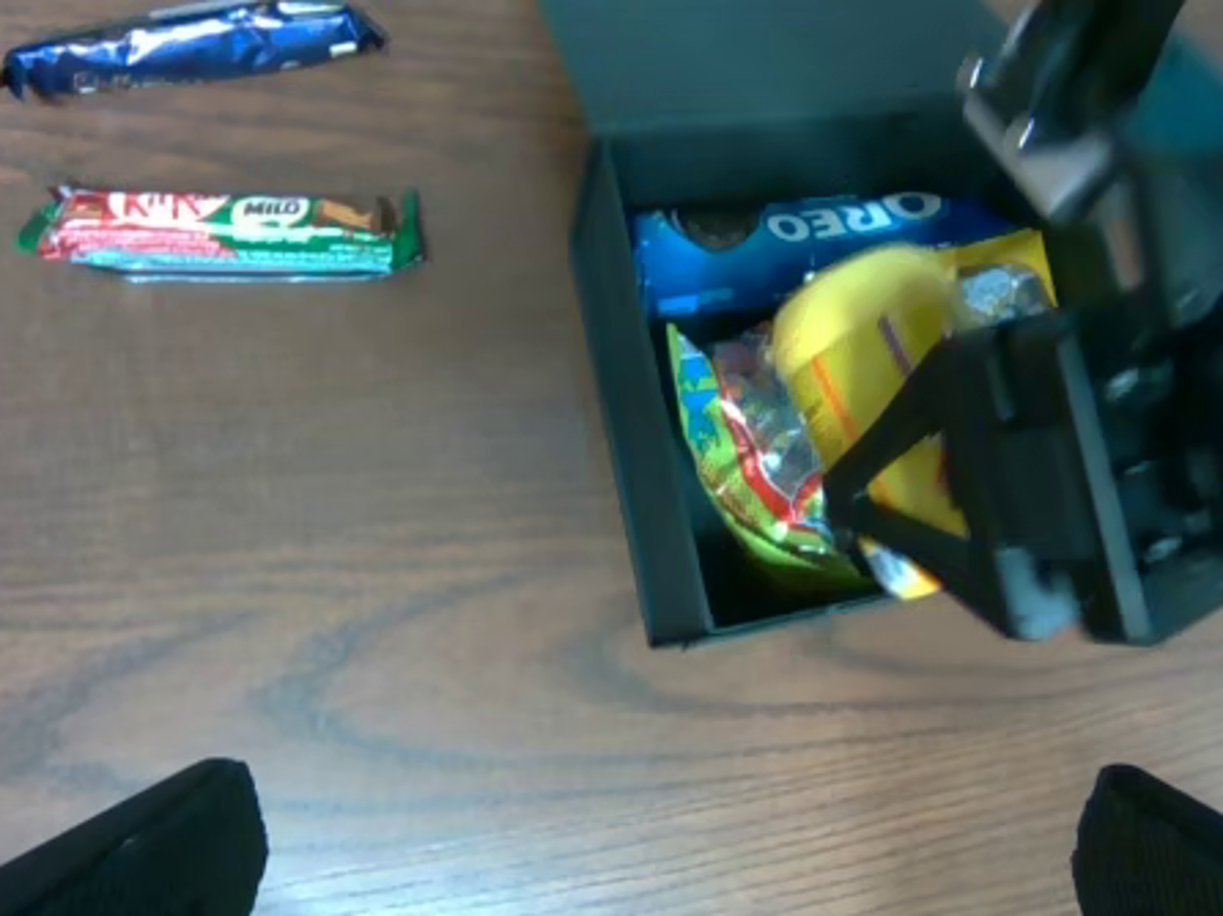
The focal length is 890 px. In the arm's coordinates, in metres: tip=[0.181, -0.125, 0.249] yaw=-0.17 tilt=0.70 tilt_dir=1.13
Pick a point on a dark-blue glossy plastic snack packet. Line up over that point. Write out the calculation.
Dark-blue glossy plastic snack packet: pixel (201, 42)
Going straight down, the gripper lands at: (509, 723)
Error right in the picture ≈ -0.133 m
Error up in the picture ≈ 0.259 m
Picture right, in the arm's axes = (cos(yaw), sin(yaw)) = (cos(-0.17), sin(-0.17)) = (0.986, -0.169)
Picture up, in the arm's axes = (-sin(yaw), cos(yaw)) = (0.169, 0.986)
Move = error right * picture right + error up * picture up = -0.133 * (0.986, -0.169) + 0.259 * (0.169, 0.986) = (-0.087, 0.278) m
Target = tip + move = (0.181, -0.125) + (-0.087, 0.278) = (0.094, 0.153) m
Distance to move = sqrt((-0.087)^2 + 0.278^2) = 0.291 m
Lined up before moving (within 0.02 m)? 0.291 >= 0.02, so no
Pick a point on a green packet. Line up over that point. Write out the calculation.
Green packet: pixel (146, 234)
Going straight down, the gripper lands at: (509, 723)
Error right in the picture ≈ -0.142 m
Error up in the picture ≈ 0.176 m
Picture right, in the arm's axes = (cos(yaw), sin(yaw)) = (cos(-0.17), sin(-0.17)) = (0.986, -0.169)
Picture up, in the arm's axes = (-sin(yaw), cos(yaw)) = (0.169, 0.986)
Move = error right * picture right + error up * picture up = -0.142 * (0.986, -0.169) + 0.176 * (0.169, 0.986) = (-0.110, 0.198) m
Target = tip + move = (0.181, -0.125) + (-0.110, 0.198) = (0.071, 0.073) m
Distance to move = sqrt((-0.110)^2 + 0.198^2) = 0.227 m
Lined up before moving (within 0.02 m)? 0.227 >= 0.02, so no
